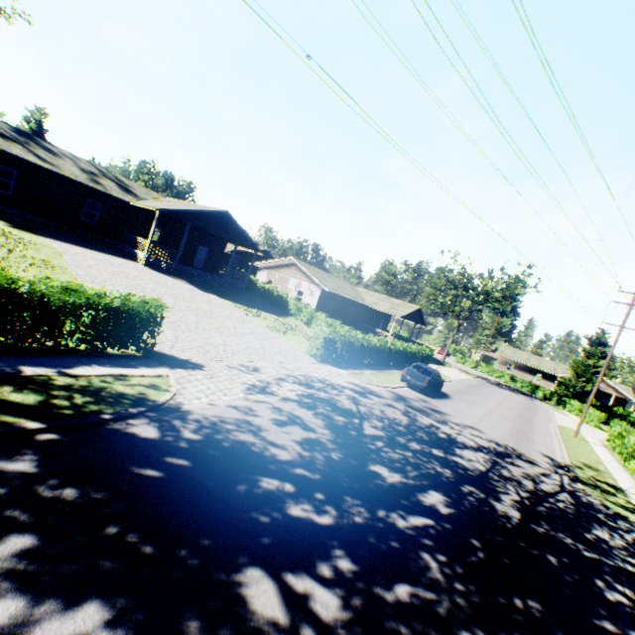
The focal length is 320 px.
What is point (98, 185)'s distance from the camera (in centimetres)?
2403

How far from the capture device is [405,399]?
1734 centimetres

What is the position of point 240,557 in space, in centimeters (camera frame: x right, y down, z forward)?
(-109, 339, 449)

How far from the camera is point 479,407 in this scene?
23.1 metres

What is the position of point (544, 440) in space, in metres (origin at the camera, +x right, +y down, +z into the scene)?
(14.15, 7.65, 19.81)

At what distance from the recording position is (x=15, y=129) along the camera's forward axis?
23156mm

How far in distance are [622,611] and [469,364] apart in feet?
193

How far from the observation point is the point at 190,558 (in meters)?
4.22

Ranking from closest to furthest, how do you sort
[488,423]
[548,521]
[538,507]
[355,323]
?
[548,521] < [538,507] < [488,423] < [355,323]

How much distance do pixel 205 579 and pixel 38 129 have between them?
62207 mm

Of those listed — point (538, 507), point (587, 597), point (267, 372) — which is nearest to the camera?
point (587, 597)

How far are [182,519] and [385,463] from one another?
19.1ft

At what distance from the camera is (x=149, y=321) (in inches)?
429

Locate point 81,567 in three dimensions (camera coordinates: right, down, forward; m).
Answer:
(-2.72, 2.88, 3.66)

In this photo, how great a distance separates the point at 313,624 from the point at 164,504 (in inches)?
106

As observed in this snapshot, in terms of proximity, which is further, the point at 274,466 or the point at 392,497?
the point at 392,497

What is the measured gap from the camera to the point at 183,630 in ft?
11.2

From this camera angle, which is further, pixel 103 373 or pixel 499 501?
pixel 499 501

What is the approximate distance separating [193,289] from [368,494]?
20.6 meters

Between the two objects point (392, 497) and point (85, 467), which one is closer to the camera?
point (85, 467)

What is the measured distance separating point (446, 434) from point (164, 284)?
62.5 ft

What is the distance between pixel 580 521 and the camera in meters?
9.69

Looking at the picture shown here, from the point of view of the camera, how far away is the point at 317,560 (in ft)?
16.1
